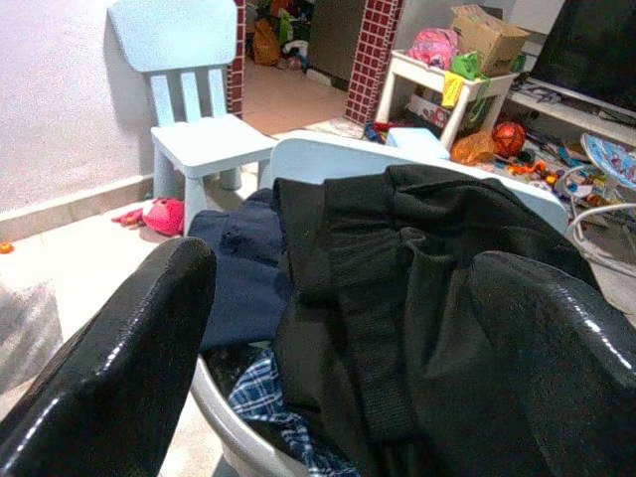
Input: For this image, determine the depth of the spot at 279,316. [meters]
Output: I'd say 0.311 meters.
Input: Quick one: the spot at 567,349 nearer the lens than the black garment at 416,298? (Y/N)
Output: Y
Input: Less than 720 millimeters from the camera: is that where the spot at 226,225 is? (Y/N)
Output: Y
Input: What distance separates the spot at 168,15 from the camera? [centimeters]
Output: I'd estimate 111.6 centimeters.
